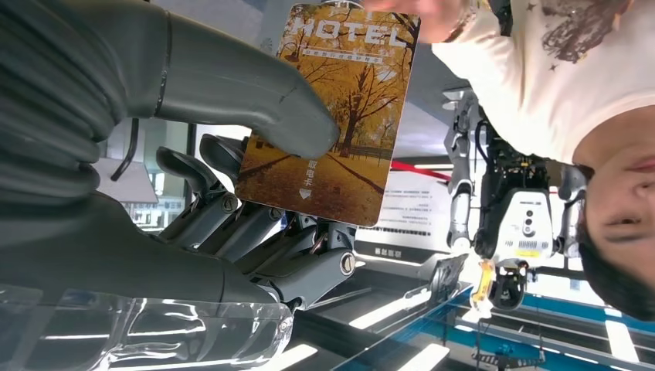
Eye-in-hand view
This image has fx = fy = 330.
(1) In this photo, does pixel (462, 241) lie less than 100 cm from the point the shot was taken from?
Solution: no
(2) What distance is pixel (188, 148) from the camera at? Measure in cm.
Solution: 386.6 cm
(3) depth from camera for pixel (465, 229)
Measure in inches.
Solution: 67.6 in
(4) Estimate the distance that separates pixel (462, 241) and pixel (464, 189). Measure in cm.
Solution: 26.9 cm
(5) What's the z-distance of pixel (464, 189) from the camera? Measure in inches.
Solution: 68.4 in
